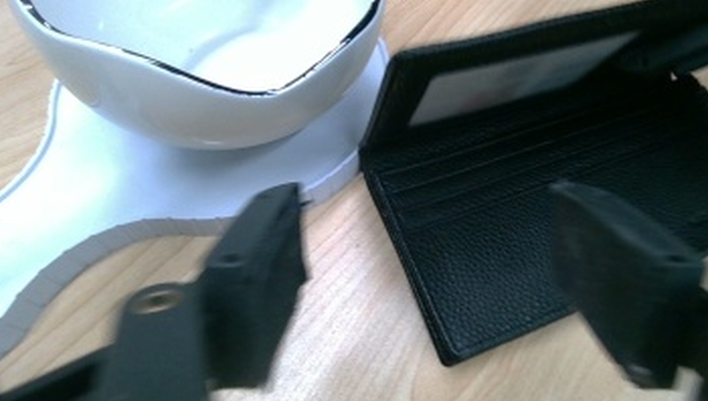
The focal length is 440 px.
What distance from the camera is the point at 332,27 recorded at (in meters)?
0.221

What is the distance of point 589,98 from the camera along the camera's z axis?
211 millimetres

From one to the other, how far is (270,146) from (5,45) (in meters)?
0.178

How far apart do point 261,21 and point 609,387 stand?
0.776 feet

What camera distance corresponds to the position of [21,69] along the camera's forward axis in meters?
0.249

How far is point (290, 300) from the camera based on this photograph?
93 millimetres

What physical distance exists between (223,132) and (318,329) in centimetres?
8.4

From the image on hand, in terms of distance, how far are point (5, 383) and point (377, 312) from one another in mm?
140

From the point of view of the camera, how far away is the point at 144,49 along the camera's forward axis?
21.1cm

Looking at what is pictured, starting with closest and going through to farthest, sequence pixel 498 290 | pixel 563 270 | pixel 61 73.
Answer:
pixel 563 270, pixel 61 73, pixel 498 290

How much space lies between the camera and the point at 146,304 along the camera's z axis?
0.071m

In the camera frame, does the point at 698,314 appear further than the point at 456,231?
No

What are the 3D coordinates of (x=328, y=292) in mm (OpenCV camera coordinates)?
(-10, 38, 185)

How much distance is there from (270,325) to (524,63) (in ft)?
0.447

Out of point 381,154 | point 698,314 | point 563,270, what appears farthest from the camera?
point 381,154

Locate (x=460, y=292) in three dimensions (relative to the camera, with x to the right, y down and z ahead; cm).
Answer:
(4.2, 3.6, 17.1)

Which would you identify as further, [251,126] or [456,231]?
[456,231]

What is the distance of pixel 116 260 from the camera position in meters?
0.194

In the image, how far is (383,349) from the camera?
0.174 m

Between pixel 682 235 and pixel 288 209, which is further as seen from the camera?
pixel 682 235

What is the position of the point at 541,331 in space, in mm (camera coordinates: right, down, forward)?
(76, 53, 175)

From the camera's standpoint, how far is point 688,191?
0.191 meters

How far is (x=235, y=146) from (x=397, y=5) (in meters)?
0.162
